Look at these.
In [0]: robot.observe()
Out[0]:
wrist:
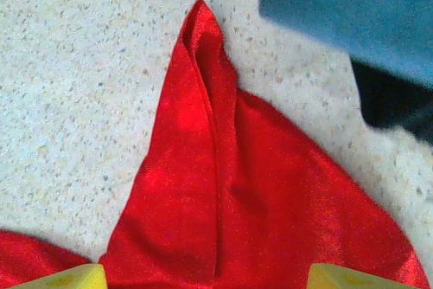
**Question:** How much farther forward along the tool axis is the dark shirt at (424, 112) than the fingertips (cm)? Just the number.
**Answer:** 2.2

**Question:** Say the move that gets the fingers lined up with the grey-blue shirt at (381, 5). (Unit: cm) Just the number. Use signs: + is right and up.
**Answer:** (3.7, 6.9)

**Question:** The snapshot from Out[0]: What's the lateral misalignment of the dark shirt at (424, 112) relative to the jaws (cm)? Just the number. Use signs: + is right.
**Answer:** 6.2

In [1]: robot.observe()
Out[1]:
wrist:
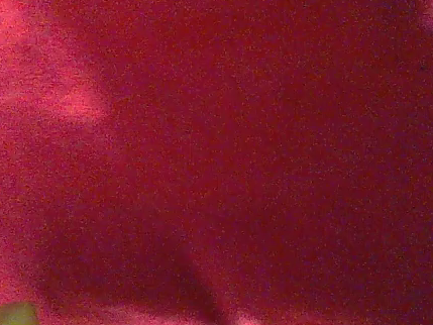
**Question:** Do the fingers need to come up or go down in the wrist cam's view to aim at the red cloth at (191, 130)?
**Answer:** up

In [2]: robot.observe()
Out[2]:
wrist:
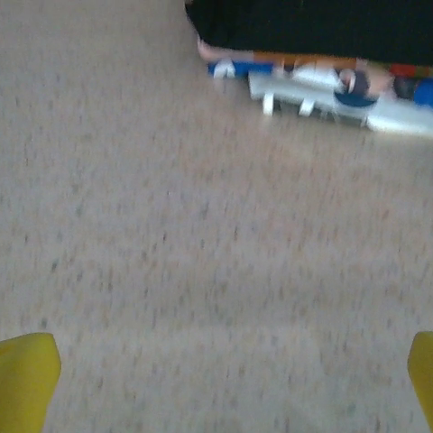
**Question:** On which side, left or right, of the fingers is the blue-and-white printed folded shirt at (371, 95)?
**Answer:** right

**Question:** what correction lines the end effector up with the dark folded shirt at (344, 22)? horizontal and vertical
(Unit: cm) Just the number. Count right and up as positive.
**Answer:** (6.0, 8.4)

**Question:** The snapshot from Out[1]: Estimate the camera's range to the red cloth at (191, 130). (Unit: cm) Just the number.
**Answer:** 8.8

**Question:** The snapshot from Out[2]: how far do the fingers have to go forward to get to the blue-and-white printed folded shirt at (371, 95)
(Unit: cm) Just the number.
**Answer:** 16.7

